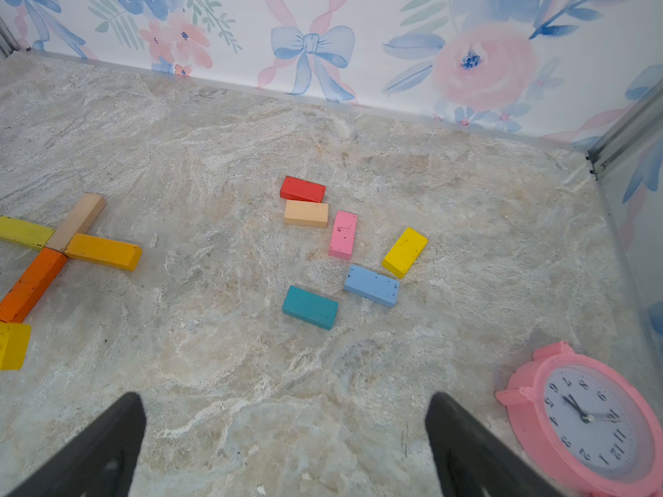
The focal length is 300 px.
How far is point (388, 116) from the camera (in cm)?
53.5
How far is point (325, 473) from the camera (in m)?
0.282
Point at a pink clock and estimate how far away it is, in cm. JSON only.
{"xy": [583, 421], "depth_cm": 28.0}
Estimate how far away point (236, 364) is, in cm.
33.0
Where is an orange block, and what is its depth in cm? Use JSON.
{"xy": [27, 290], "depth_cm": 35.8}
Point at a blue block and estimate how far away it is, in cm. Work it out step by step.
Position in the image: (305, 305)
Edges: (285, 298), (335, 317)
Size in the image = √((335 − 285)² + (317 − 298)²) = 53 px
Physical size ≈ 6.0 cm
Distance from the camera = focal length × physical size ÷ size in the image = 300 × 6.0 ÷ 53 = 34.0 cm
